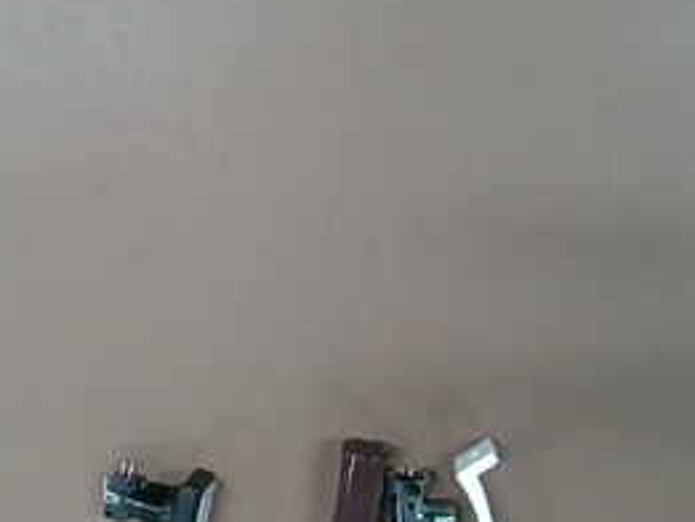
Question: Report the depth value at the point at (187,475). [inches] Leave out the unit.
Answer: 25

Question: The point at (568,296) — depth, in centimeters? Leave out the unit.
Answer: 61

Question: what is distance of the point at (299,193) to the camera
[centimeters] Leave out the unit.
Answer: 60

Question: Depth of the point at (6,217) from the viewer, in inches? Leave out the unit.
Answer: 23

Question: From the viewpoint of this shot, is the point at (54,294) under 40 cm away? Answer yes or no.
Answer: no

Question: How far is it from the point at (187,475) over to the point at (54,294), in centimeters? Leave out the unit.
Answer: 14

